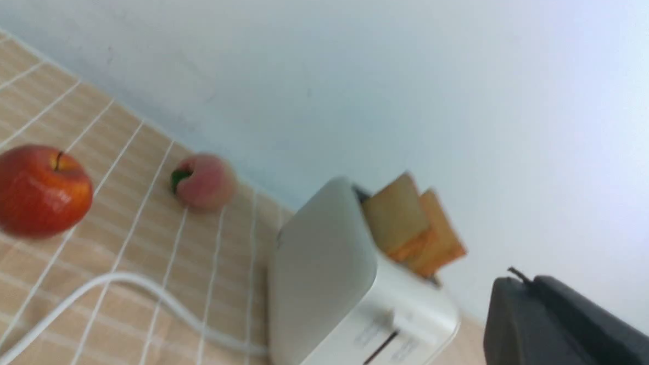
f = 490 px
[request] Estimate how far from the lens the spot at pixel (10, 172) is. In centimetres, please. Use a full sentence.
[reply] The estimated depth of the spot at pixel (10, 172) from the camera is 37 cm.
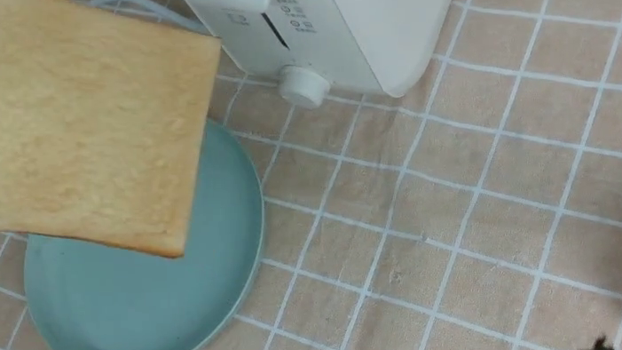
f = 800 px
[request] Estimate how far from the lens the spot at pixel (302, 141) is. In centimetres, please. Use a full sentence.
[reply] The estimated depth of the spot at pixel (302, 141) from the camera is 54 cm.
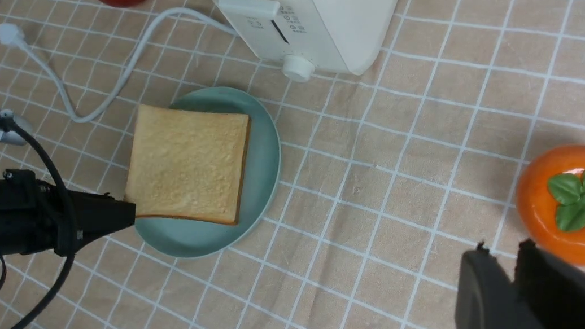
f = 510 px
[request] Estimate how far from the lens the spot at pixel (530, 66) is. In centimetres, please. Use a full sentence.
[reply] The estimated depth of the spot at pixel (530, 66) from the camera is 45 cm.
